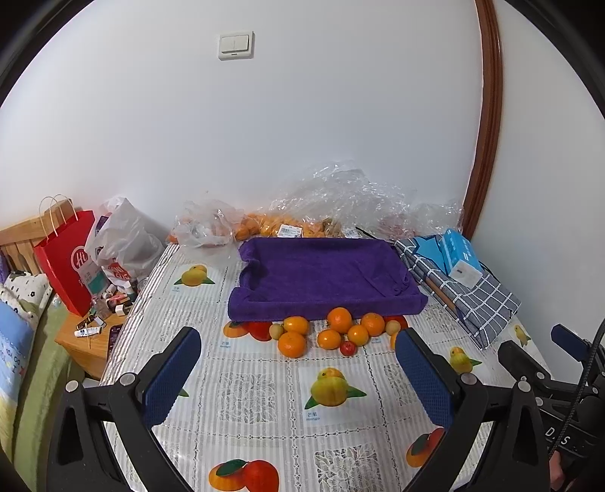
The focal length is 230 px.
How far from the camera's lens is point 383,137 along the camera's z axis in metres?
0.56

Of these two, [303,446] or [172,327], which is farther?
[172,327]

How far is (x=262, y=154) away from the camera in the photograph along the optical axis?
0.57 metres

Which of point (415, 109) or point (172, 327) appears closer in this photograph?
point (172, 327)

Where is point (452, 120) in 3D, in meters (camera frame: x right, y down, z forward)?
(0.487, -0.451, 0.516)

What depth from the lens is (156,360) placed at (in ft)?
0.25

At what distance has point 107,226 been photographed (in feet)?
1.41

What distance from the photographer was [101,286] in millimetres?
579

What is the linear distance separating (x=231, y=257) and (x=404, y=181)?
549mm

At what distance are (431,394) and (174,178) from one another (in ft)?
2.37

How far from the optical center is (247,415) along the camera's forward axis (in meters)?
0.25

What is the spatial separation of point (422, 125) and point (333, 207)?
0.39 m

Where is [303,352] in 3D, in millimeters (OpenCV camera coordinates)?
(6, 133, 327)

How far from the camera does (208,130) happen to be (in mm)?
518

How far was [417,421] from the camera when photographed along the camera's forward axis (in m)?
0.24

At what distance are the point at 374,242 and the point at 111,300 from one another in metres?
0.81

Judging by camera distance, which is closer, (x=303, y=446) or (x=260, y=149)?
(x=303, y=446)
